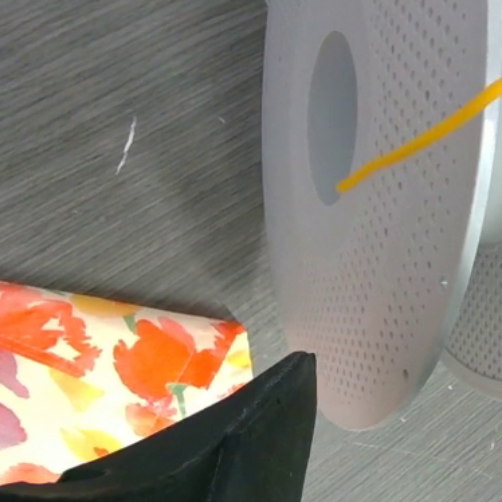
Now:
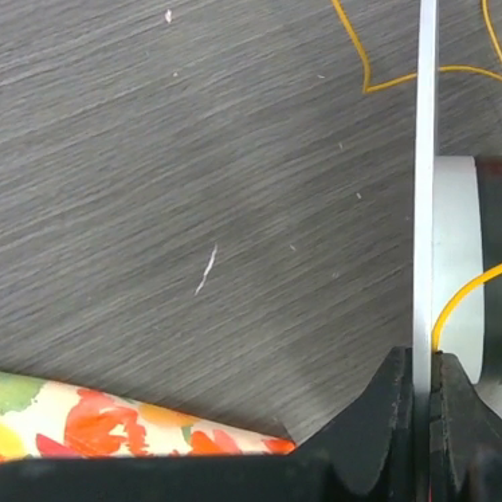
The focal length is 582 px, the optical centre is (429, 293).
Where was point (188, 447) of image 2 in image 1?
[135, 337]
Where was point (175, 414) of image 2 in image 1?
[111, 303]
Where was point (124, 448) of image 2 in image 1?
[62, 343]
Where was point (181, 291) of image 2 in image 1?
[100, 170]
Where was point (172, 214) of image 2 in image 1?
[77, 79]
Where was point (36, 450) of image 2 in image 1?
out of view
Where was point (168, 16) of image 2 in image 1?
out of view
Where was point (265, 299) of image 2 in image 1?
[195, 178]
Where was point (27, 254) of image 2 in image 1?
out of view
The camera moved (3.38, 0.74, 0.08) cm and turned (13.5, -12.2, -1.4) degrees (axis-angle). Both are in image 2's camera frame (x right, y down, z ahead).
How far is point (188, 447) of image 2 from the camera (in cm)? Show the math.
Match in image 1: (135, 337)
Lens distortion: small
With the camera's turn undone = (135, 337) rotated by (-13.5, 12.2, 1.4) degrees = (266, 465)
Shift in x = 266 - 188 = 78 px
Pixels from centre = 266 - 429 = -163 px
Depth = (focal length × move right - pixels from centre × move ahead) / shift = (582 × 3.38 - (-163) × 0.08) / 78 = (1967.16 - (-13.04)) / 78 = 1980.2 / 78 = 25.4 cm
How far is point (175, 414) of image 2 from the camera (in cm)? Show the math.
Match in image 1: (111, 303)
Lens distortion: small
With the camera's turn undone = (111, 303) rotated by (-13.5, 12.2, 1.4) degrees = (249, 431)
Shift in x = 249 - 175 = 74 px
Pixels from centre = 249 - 429 = -180 px
Depth = (focal length × move right - pixels from centre × move ahead) / shift = (582 × 3.38 - (-180) × 0.08) / 74 = (1967.16 - (-14.4)) / 74 = 1981.56 / 74 = 26.8 cm
